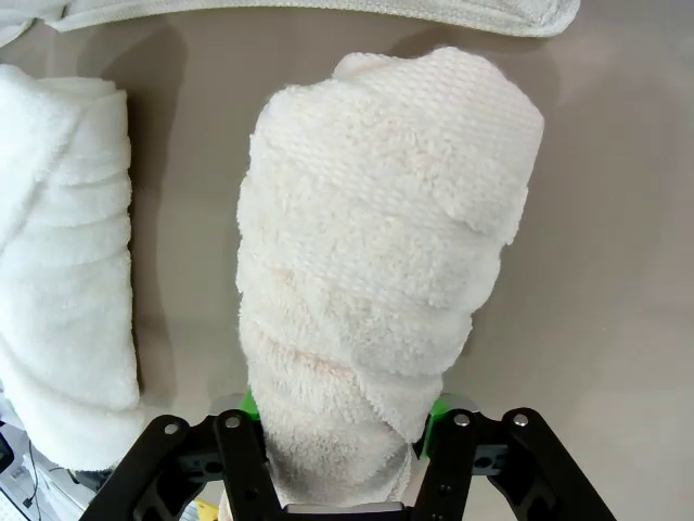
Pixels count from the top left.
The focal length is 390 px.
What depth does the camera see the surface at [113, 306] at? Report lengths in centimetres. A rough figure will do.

17

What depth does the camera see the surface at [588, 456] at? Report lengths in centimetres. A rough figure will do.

15

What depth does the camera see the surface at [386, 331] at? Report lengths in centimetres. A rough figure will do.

9

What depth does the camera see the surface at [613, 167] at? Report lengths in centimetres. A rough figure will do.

12

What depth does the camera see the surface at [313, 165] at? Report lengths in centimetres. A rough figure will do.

8

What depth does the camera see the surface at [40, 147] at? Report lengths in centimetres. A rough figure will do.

11

